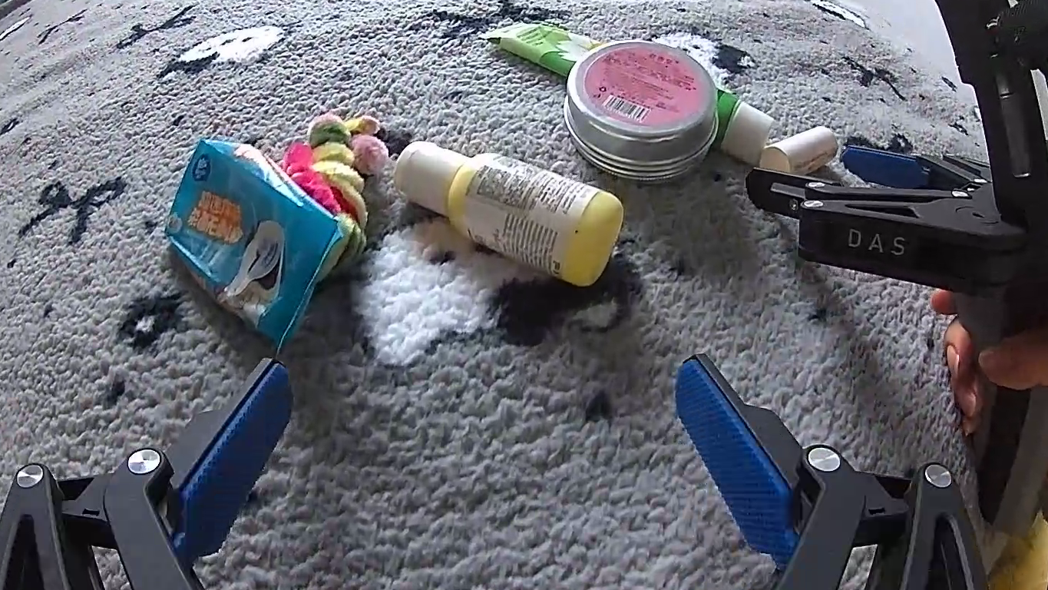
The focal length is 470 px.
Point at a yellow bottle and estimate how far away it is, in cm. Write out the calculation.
Position in the image: (508, 210)
Edge pixels: (488, 249), (520, 161)
Apparent size = sqrt((520 - 488)^2 + (249 - 161)^2) = 94 px
True size ≈ 3.1 cm
Depth = focal length * true size / apparent size = 470 * 3.1 / 94 = 15.5 cm
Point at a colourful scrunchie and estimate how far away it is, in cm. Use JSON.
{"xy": [332, 163], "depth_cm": 16.5}
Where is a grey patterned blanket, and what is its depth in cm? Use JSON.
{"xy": [486, 502], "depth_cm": 10.9}
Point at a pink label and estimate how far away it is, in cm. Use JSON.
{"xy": [639, 111], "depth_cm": 17.8}
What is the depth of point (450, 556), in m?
0.098
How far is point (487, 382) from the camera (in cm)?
13.2
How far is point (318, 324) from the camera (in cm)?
14.0
